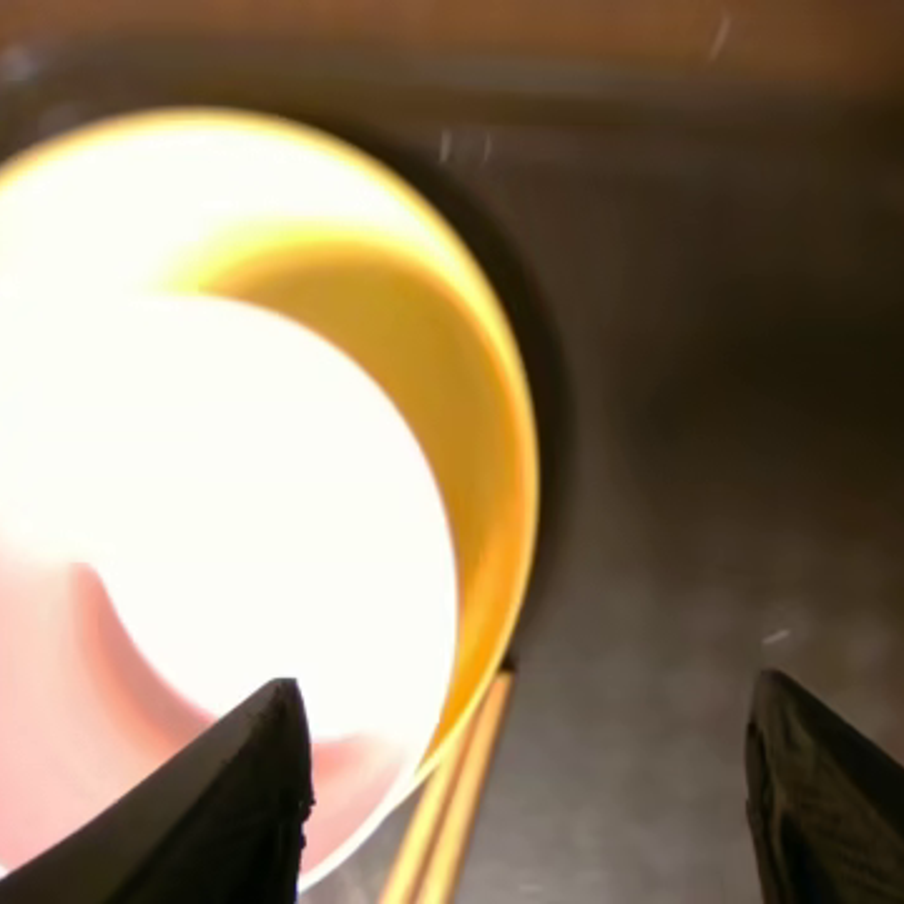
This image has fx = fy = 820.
What's the depth to the black tray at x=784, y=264?
(a) 19.9 centimeters
(b) 200.3 centimeters
(c) 42.9 centimeters
(d) 92.7 centimeters
Answer: a
For pointing straight at the black tray, is the needed shift up or down in the camera frame?
(a) down
(b) up
Answer: b
For the next grasp on the black tray, shift left or shift right?
(a) left
(b) right
Answer: b
